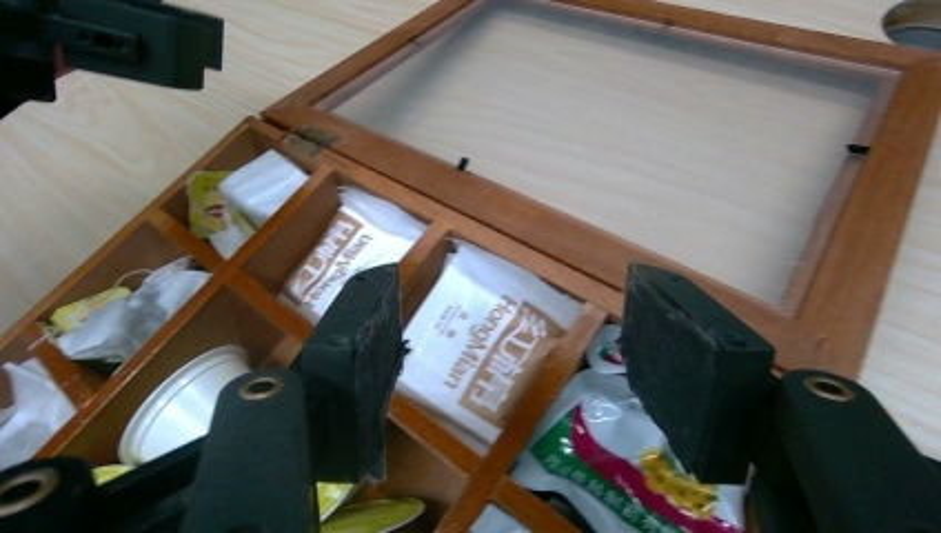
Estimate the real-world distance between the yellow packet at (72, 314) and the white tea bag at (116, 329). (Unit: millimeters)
approx. 34 mm
